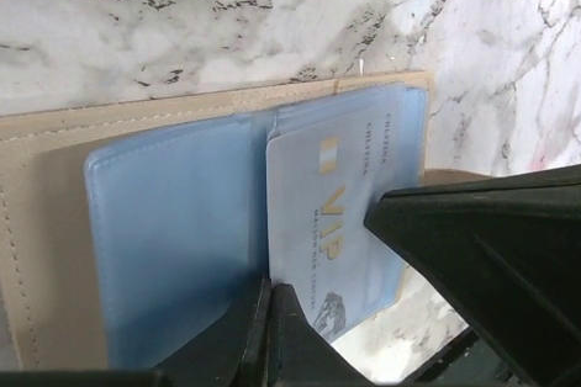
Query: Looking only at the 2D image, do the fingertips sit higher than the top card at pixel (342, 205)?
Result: No
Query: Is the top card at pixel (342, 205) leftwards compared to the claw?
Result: No
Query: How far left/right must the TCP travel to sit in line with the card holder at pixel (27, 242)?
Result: 1.9 inches left
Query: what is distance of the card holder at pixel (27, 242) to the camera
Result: Approximately 3.9 inches
